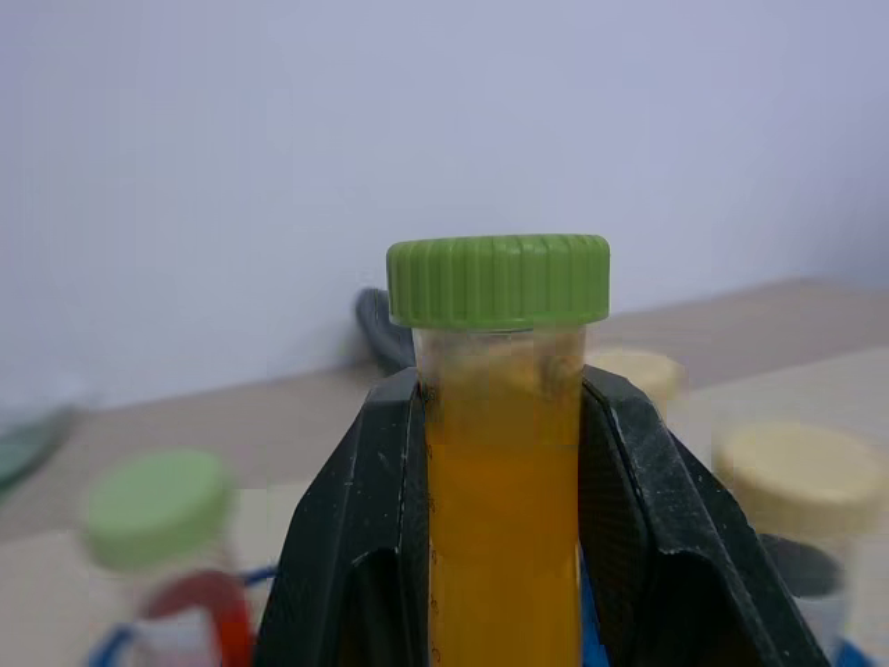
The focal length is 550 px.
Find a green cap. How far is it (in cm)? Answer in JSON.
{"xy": [529, 281], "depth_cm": 6.9}
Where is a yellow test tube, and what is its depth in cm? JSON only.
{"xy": [497, 309], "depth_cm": 7.0}
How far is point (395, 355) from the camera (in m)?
0.457
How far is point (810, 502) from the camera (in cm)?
12.1
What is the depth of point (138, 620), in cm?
13.8
